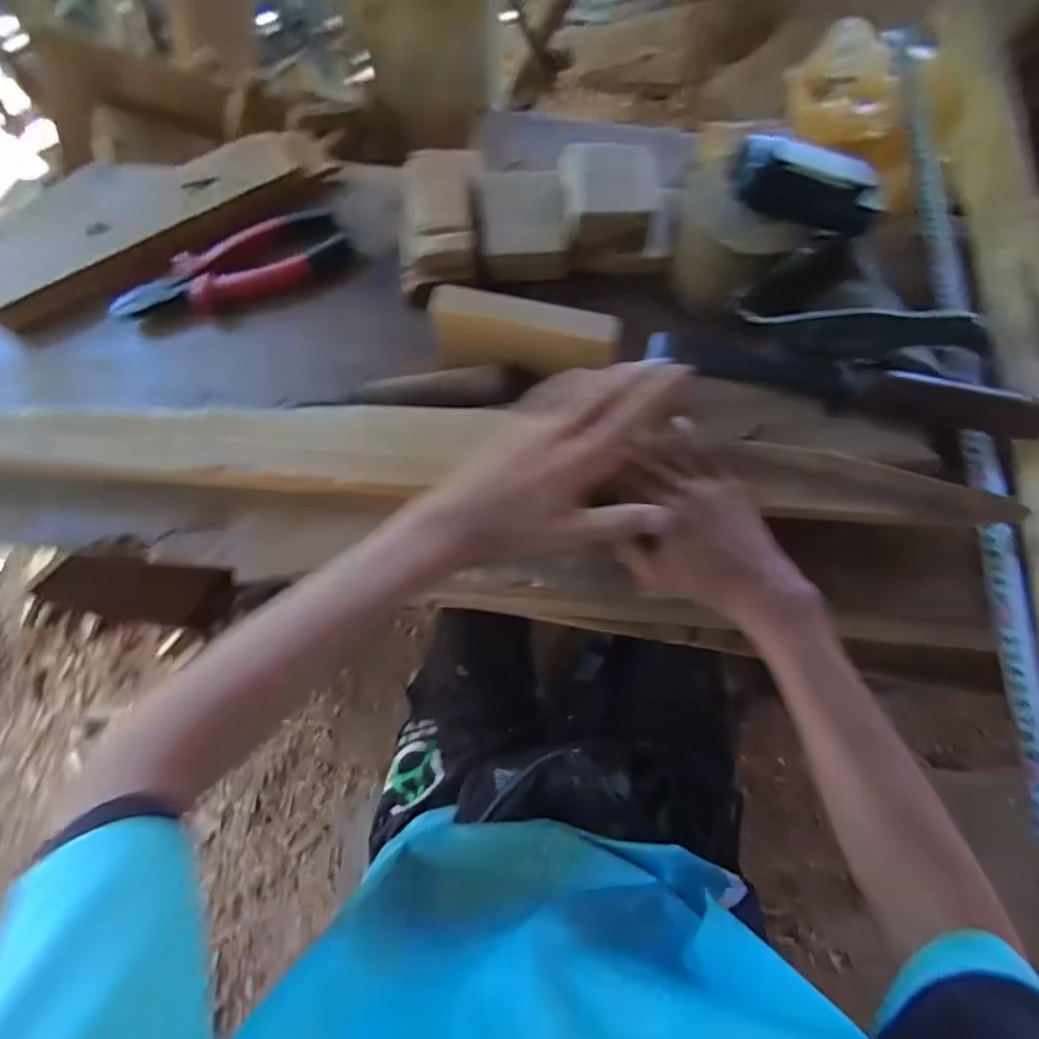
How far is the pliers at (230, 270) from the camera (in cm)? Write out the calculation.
Edge pixels: (108, 315), (346, 231)
Actual size parallel to the image plane ≈ 20.2 cm
Size in the image = √((346 - 108)² + (315 - 231)²) = 252 px
Focal length ≈ 570 px
Distance from the camera = focal length · actual size / size in the image = 570 · 20.2 / 252 = 45.7 cm
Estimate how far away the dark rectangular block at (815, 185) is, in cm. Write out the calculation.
Edge pixels: (732, 159), (881, 210)
Actual size parallel to the image plane ≈ 10.9 cm
Size in the image = √((881 - 732)² + (210 - 159)²) = 157 px
Distance from the camera = focal length · actual size / size in the image = 570 · 10.9 / 157 = 39.6 cm
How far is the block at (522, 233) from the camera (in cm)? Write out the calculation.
Edge pixels: (517, 169), (517, 283)
Actual size parallel to the image plane ≈ 9.0 cm
Size in the image = 283 - 169 = 114 px
Distance from the camera = focal length · actual size / size in the image = 570 · 9.0 / 114 = 45.0 cm
